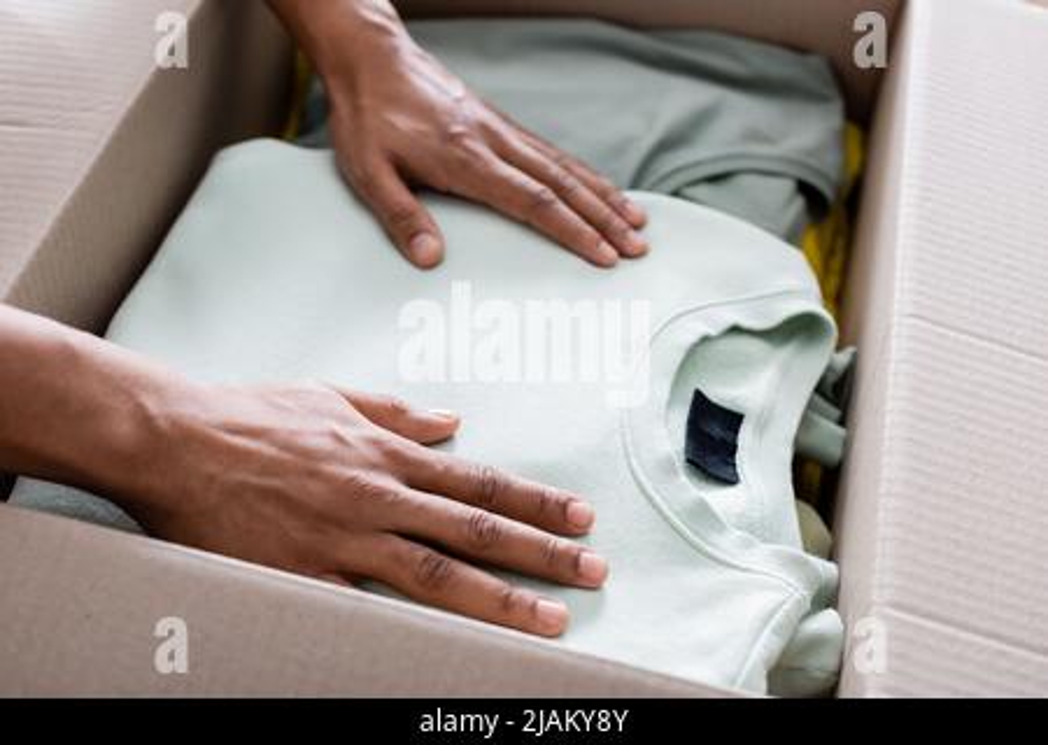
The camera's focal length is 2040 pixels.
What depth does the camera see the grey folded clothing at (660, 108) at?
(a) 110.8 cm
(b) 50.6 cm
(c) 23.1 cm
(a)

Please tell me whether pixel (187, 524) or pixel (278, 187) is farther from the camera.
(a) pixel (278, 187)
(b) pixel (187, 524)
(a)

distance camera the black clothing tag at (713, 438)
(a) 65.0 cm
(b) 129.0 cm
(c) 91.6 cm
(c)

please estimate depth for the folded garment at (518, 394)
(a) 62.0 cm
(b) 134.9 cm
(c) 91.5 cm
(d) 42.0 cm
(c)

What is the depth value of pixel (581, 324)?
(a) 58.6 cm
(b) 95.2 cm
(b)

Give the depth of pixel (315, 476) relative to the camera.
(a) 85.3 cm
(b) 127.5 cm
(a)

